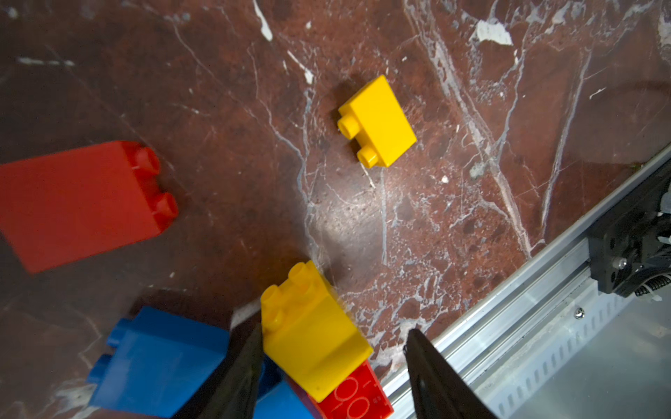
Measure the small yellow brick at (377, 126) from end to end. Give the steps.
Real size ≈ 3.2 cm
Endpoints: (356, 93), (397, 158)
Size in pixels = √((397 − 356)² + (158 − 93)²) = 77 px
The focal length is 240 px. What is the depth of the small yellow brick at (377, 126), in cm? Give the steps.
Depth = focal length × real size ÷ size in pixels = 240 × 3.2 ÷ 77 = 10.0 cm
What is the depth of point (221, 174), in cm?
10.1
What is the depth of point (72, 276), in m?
0.092
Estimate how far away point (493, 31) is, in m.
0.130
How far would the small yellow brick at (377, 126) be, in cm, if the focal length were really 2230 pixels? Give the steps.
Depth = focal length × real size ÷ size in pixels = 2230 × 3.2 ÷ 77 = 92.7 cm
